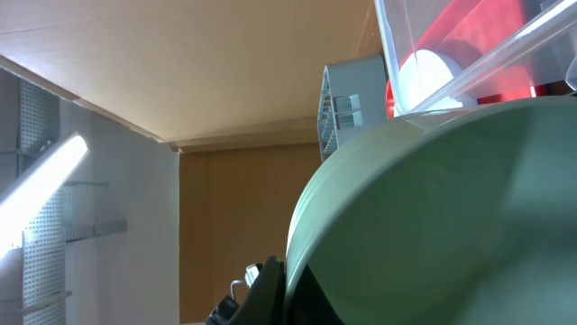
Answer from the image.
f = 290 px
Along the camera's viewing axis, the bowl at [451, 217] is 0.13 metres out.
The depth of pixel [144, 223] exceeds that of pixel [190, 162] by 1.33 metres.
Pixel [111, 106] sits 0.87 metres from the camera.
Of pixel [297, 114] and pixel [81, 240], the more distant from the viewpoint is pixel [81, 240].
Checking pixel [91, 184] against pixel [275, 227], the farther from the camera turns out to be pixel [91, 184].
